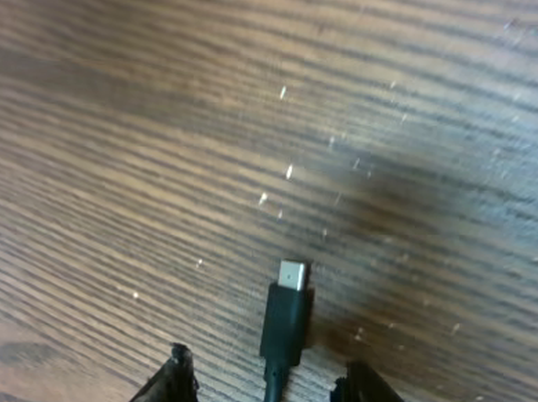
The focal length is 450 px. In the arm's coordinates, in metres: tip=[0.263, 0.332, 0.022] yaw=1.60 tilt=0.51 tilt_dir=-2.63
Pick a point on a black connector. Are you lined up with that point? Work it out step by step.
Black connector: pixel (285, 312)
Where the gripper would land: (303, 347)
Offset right in the image ~ -0.005 m
Offset up in the image ~ 0.009 m
Image right, in the arm's axes = (cos(yaw), sin(yaw)) = (cos(1.60), sin(1.60)) = (-0.029, 1.000)
Image up, in the arm's axes = (-sin(yaw), cos(yaw)) = (-1.000, -0.029)
Move = offset right * image right + offset up * image up = -0.005 * (-0.029, 1.000) + 0.009 * (-1.000, -0.029) = (-0.009, -0.005) m
Goal = tip + move = (0.263, 0.332) + (-0.009, -0.005) = (0.254, 0.327) m
Length of the move = sqrt((-0.009)**2 + (-0.005)**2) = 0.010 m
Lined up (within 0.02 m)? 0.010 < 0.02, so yes
